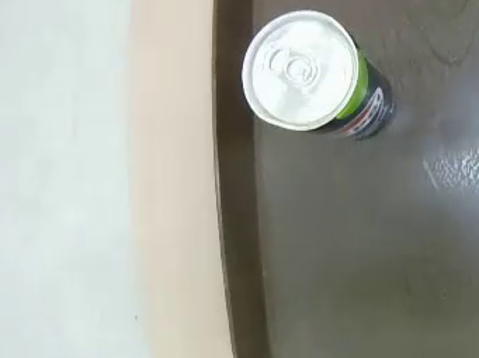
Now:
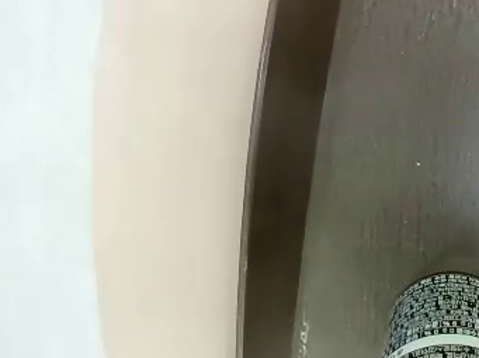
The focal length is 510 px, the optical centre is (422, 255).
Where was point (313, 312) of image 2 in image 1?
[265, 128]
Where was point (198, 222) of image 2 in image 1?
[192, 93]
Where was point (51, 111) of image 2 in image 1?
[99, 60]
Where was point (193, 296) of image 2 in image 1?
[190, 147]
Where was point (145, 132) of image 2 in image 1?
[158, 51]
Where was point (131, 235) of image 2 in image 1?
[151, 118]
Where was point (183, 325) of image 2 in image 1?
[185, 172]
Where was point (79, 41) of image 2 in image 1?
[116, 14]
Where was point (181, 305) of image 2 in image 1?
[184, 156]
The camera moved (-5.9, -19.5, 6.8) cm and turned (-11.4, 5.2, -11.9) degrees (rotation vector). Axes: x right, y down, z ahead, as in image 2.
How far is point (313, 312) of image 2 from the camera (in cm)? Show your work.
In image 1: (265, 128)
Lens distortion: too large to triangulate
Depth by eye ~ 22.3 cm
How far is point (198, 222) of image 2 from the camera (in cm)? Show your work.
In image 1: (192, 93)
Lens distortion: too large to triangulate
Depth by eye ~ 21.0 cm
